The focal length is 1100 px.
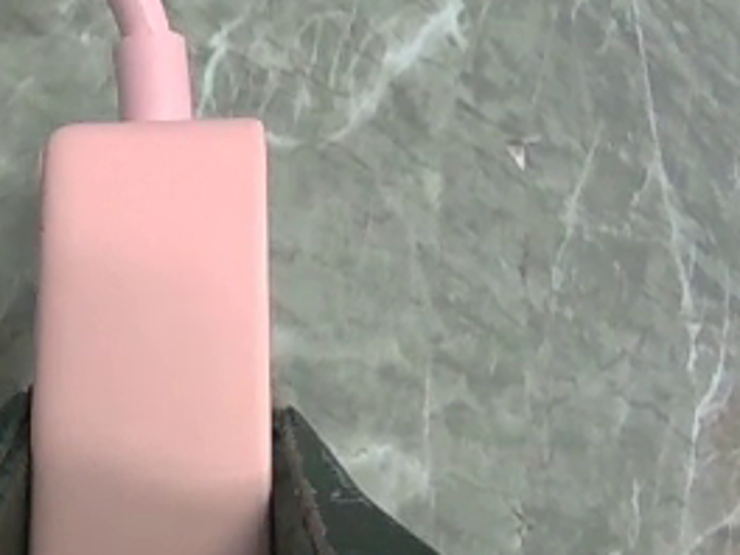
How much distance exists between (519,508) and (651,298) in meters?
0.111

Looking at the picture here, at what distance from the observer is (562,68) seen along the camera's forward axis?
1.147 ft

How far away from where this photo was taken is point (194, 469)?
117 mm

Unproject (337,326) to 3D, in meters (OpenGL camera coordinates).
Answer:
(-0.007, -0.010, -0.232)

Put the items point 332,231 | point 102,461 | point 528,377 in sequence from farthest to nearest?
point 528,377, point 332,231, point 102,461

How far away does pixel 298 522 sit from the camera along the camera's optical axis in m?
0.107

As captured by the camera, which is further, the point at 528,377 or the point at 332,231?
the point at 528,377

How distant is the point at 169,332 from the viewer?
119 millimetres

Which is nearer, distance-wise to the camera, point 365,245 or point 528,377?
point 365,245

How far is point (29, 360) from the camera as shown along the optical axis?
0.559ft

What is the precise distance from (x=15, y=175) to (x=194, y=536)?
0.088 metres

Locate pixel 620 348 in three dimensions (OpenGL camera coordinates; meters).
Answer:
(0.070, -0.021, -0.325)

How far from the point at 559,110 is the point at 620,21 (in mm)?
75

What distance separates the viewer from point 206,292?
0.397 feet

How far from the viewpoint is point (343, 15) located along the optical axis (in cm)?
26.7

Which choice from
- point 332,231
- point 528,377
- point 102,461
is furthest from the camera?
point 528,377

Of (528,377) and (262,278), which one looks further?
(528,377)

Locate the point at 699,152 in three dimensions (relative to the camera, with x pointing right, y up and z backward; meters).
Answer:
(0.117, 0.045, -0.416)

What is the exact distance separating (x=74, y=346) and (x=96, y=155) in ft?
0.072

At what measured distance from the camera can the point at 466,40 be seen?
1.015 ft

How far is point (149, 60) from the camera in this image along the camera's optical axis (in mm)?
145

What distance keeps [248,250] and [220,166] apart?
0.010 meters

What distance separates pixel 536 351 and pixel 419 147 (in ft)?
0.201
